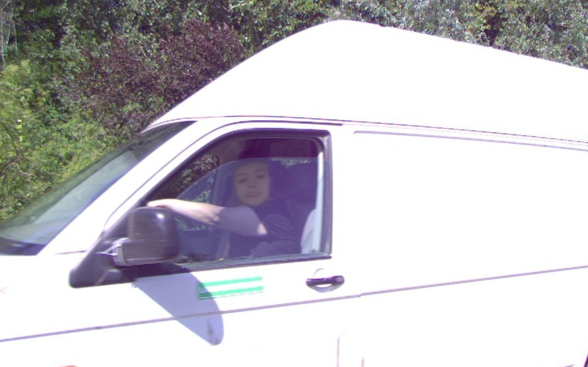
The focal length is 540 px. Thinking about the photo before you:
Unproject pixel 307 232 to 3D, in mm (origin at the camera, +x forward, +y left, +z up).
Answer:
(2247, -54, -198)

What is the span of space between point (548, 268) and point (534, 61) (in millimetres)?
1318

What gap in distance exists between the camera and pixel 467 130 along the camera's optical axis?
3007mm

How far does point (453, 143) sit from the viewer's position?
9.61ft

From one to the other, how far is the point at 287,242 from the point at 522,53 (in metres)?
2.17

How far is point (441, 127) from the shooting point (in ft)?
9.65

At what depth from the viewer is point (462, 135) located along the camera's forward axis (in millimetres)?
2992

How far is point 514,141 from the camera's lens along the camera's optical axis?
125 inches

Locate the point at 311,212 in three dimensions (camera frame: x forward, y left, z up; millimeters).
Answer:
(2395, -77, -124)

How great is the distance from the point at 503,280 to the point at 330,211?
1137 millimetres

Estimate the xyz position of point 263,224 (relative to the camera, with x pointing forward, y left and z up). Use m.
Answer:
(2.31, 0.13, -0.17)

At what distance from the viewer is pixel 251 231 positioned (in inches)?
91.0

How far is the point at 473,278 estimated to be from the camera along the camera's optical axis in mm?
2820

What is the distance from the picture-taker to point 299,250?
89.6 inches

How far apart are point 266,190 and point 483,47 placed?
173 centimetres

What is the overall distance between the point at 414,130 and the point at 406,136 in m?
0.06

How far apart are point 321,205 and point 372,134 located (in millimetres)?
470

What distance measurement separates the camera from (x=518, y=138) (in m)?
3.22
